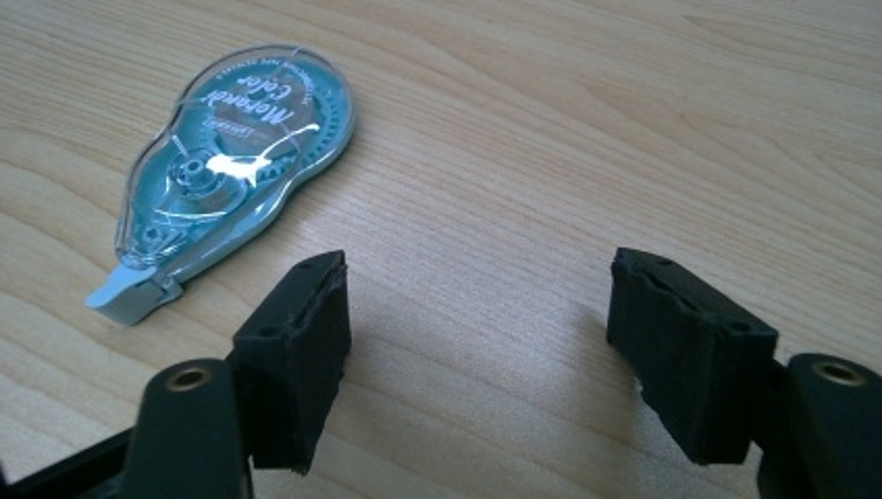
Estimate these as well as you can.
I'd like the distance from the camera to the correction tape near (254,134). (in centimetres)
Approx. 12.5 cm
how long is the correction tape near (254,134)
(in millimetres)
Approx. 84 mm
